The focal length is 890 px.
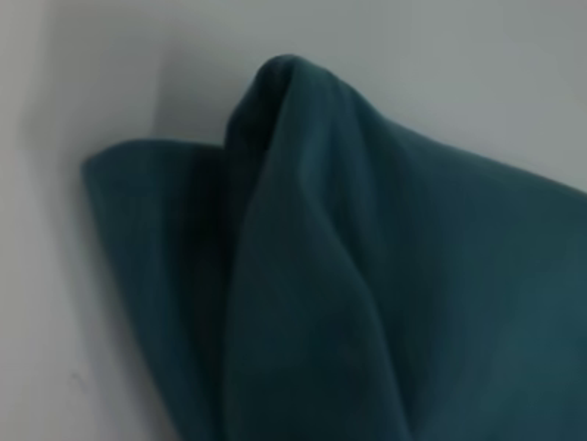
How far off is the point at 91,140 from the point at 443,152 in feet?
0.403

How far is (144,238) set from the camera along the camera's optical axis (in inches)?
7.67

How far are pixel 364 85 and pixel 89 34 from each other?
0.309 ft

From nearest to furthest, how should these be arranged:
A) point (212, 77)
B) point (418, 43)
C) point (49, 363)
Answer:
point (49, 363) → point (212, 77) → point (418, 43)

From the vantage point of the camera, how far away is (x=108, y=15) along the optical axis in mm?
210

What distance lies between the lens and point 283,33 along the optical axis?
25.1cm

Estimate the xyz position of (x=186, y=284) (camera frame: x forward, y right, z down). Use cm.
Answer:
(19.9, -2.4, 1.4)

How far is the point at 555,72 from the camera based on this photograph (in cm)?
35.6

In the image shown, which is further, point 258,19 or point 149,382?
point 258,19

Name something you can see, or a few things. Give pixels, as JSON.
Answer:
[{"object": "shirt", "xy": [436, 355]}]

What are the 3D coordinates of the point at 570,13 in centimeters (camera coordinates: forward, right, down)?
(38.0, 11.3, -8.5)

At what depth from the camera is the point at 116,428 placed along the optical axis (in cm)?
18.2

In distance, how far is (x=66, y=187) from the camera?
0.189 m

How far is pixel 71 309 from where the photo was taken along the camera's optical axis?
182mm

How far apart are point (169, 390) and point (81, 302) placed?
0.088ft

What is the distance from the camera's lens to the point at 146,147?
0.661 ft

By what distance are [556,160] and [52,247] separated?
21.3 centimetres

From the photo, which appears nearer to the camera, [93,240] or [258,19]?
[93,240]
